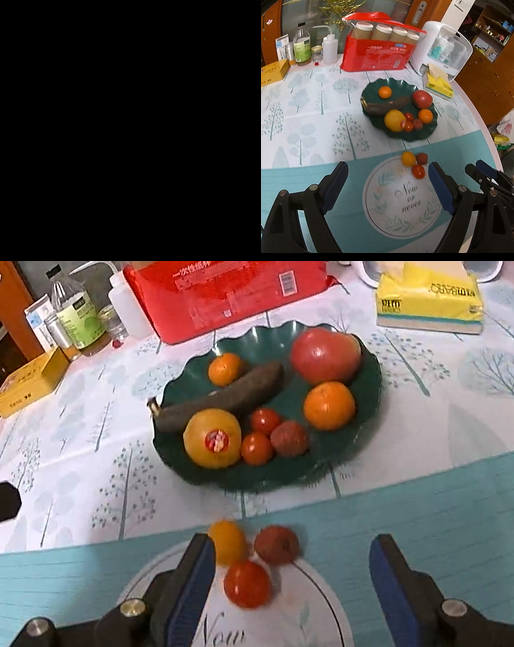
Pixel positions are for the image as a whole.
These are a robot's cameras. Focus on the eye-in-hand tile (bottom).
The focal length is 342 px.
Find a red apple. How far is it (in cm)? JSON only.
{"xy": [326, 354], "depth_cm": 30.6}
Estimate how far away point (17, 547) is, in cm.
31.5
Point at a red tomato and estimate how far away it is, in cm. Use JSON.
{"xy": [247, 585], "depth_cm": 21.9}
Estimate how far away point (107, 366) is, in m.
0.53
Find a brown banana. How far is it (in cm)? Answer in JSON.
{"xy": [224, 398], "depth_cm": 32.6}
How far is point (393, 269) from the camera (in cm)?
37.2
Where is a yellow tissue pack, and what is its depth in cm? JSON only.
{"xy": [428, 301], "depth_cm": 36.0}
